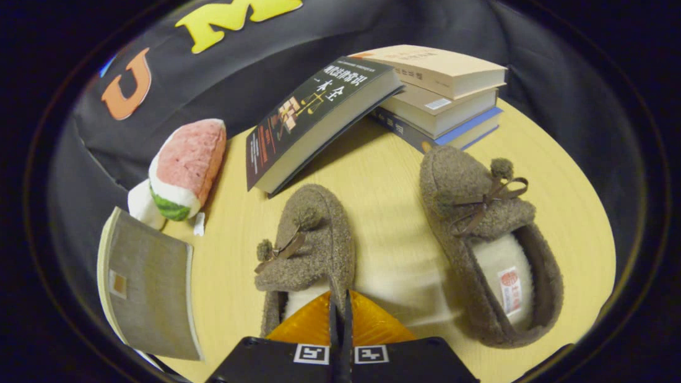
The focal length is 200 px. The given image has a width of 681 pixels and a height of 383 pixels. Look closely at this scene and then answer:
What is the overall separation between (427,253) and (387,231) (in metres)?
0.052

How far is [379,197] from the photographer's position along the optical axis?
239mm

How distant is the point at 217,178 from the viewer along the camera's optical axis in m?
0.401

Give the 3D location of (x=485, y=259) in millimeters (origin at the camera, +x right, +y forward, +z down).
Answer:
(136, 140, 71)

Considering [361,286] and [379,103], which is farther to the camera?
[379,103]

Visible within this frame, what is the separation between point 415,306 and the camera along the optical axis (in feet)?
0.457

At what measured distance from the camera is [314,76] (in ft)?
1.032

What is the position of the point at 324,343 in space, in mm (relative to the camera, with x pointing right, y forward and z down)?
(-9, 68, 83)

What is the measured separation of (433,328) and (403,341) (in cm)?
9.1

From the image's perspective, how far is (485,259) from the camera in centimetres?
14.0

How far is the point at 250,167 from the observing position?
0.961ft

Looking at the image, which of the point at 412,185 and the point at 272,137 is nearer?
the point at 412,185

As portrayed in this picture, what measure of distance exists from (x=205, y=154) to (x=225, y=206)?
0.136 m

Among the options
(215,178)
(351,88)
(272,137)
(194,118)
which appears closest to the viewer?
(351,88)

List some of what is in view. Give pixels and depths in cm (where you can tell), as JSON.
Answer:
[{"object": "grey booklet", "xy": [148, 285]}, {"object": "plush watermelon slice", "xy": [186, 167], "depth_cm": 28.6}, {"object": "dark-covered book", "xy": [312, 118], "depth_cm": 24.4}]

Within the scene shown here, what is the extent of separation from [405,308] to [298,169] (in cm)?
23.6

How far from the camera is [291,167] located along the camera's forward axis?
0.890ft

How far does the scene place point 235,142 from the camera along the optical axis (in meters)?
0.469
